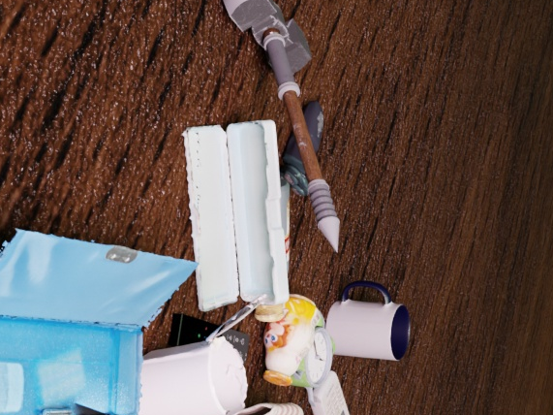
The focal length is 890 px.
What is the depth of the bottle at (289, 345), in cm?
108.9
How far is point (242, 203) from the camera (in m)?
0.912
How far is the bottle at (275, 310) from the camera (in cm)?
103.4
